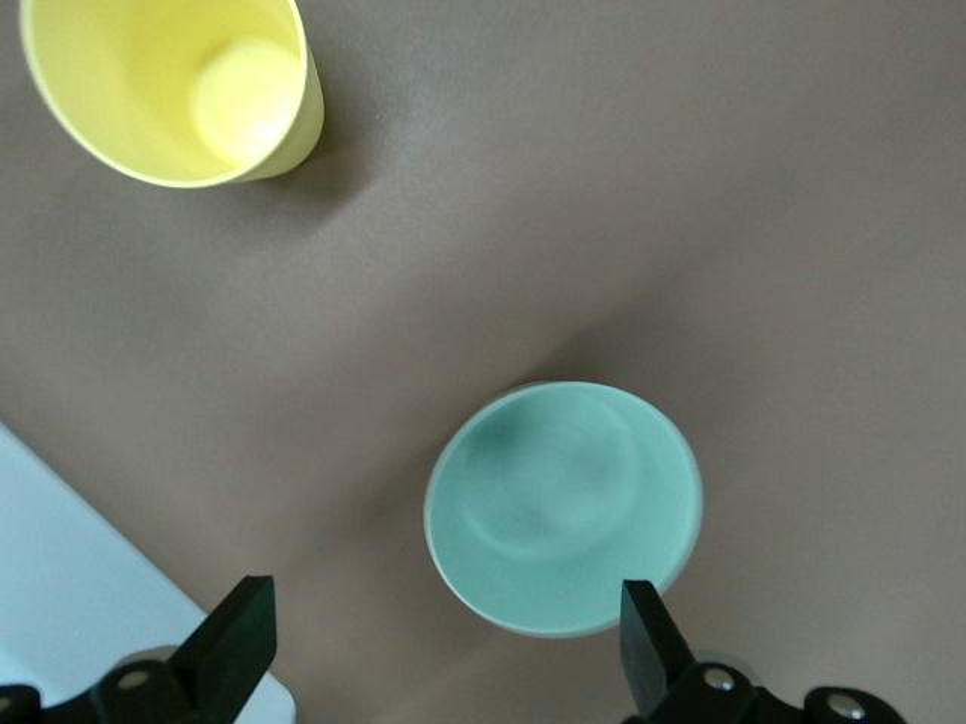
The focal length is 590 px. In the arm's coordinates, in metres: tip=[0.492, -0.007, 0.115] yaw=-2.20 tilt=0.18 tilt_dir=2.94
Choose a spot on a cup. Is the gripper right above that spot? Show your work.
Cup: at (565, 490)
Going straight down, the gripper lands at: (446, 434)
Offset right in the picture ≈ 0.059 m
Offset up in the picture ≈ -0.034 m
Picture right, in the arm's axes = (cos(yaw), sin(yaw)) = (cos(-2.20), sin(-2.20)) = (-0.589, -0.808)
Picture up, in the arm's axes = (-sin(yaw), cos(yaw)) = (0.808, -0.589)
Move = offset right · picture right + offset up · picture up = 0.059 · (-0.589, -0.808) + (-0.034) · (0.808, -0.589) = (-0.062, -0.028) m
New position = tip + move = (0.492, -0.007) + (-0.062, -0.028) = (0.430, -0.035) m
Length of the move = √((-0.062)² + (-0.028)²) = 0.068 m
Lined up (within 0.02 m)? 0.068 ≥ 0.02, so no
